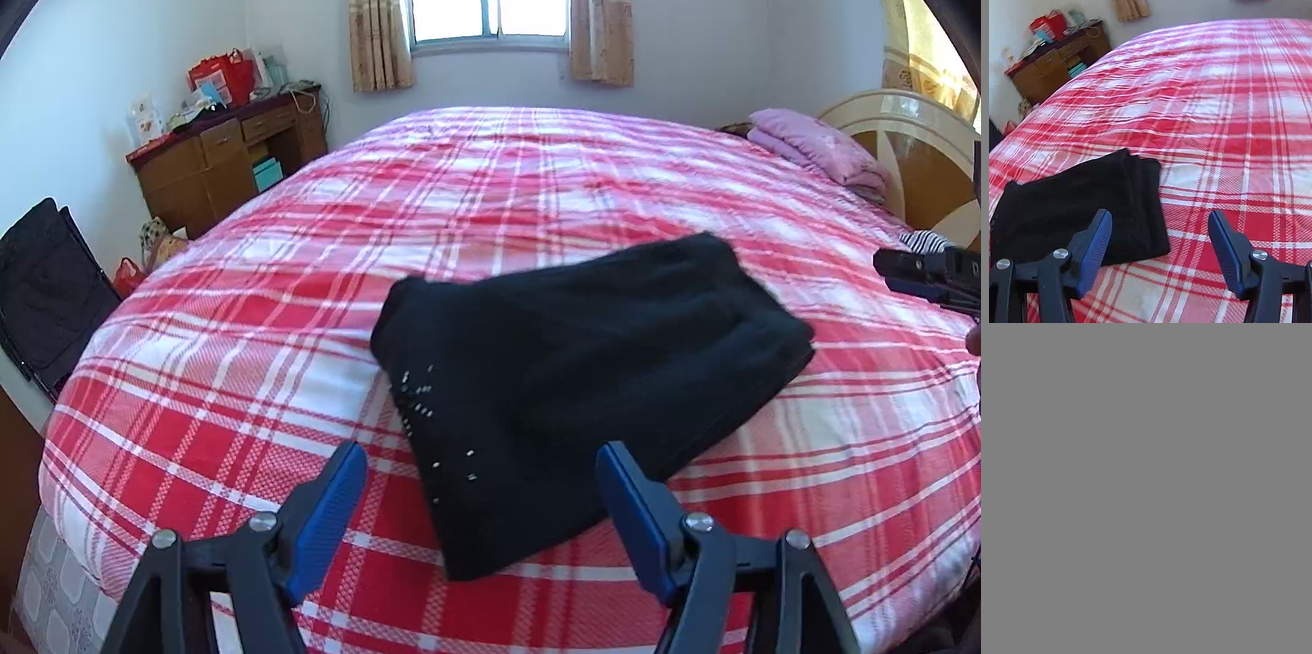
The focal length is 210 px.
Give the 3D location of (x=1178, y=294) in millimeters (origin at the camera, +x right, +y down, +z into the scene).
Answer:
(25, 126, 164)

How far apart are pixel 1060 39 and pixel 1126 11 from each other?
30.81 inches

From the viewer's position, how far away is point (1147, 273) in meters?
0.19

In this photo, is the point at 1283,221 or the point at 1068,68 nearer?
the point at 1283,221

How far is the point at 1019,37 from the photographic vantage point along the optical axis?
5.477 ft

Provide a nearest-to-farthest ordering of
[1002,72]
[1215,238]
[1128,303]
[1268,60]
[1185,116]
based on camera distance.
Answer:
1. [1215,238]
2. [1128,303]
3. [1185,116]
4. [1268,60]
5. [1002,72]

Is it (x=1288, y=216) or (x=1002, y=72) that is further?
(x=1002, y=72)

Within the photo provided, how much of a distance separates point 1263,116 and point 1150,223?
0.802 feet

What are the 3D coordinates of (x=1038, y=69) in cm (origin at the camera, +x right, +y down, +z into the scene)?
(-100.5, -81.5, 151.0)

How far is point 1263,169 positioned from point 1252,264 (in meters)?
0.19

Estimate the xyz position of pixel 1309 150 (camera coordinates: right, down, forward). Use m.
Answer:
(0.212, -0.014, 0.217)

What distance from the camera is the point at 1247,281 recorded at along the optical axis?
0.06m

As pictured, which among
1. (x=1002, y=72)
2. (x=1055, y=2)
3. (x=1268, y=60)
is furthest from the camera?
(x=1055, y=2)

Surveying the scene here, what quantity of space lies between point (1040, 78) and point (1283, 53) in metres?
1.83

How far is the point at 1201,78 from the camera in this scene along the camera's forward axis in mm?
450

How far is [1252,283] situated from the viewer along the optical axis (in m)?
0.06

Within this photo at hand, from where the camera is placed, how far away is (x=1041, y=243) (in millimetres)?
233

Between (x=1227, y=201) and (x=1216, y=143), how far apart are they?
9.9 centimetres

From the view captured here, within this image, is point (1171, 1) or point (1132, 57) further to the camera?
point (1171, 1)

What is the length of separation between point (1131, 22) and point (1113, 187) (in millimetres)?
2406

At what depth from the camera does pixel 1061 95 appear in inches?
24.84

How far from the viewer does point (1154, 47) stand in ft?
2.63

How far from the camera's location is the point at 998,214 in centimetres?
27.3
